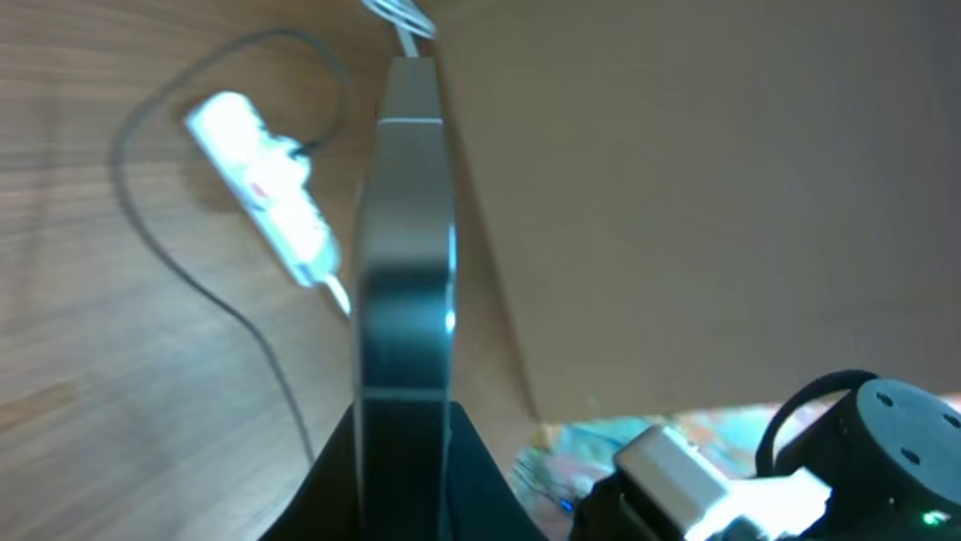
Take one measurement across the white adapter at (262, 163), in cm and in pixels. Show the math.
Physical size ≈ 21.0 cm
Edge pixels: (215, 96), (336, 268)
Size in the image = √((336 − 215)² + (268 − 96)²) = 210 px
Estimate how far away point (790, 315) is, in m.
0.813
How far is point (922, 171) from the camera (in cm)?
72.1
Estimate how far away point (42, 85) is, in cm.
40.2
